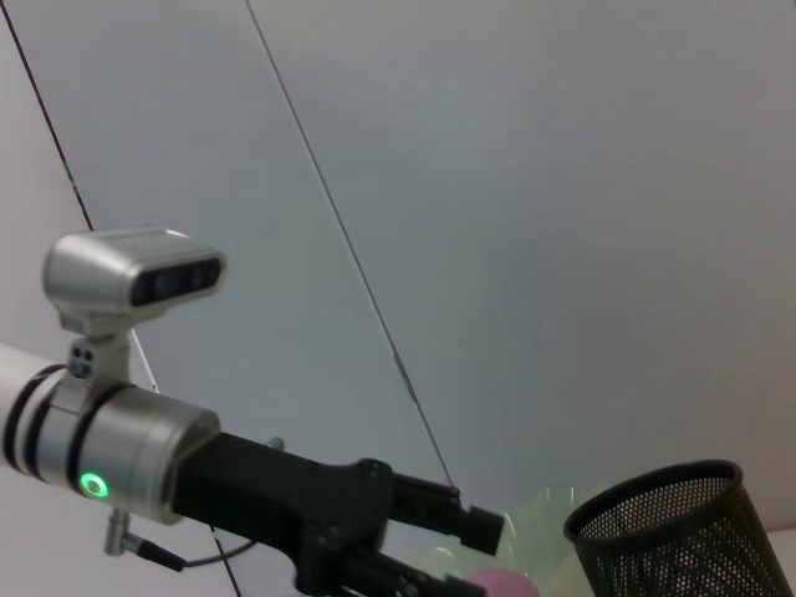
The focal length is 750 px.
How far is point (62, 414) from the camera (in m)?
0.379
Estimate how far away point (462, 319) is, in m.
0.630
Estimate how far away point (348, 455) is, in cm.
75.4
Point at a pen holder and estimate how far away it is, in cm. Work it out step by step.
Location: (672, 534)
Edge pixels: (564, 528), (763, 528)
Size in pixels = 763 - 564 = 199 px
Physical size: about 8.4 cm
Depth = focal length * physical size / size in pixels = 750 * 8.4 / 199 = 31.7 cm
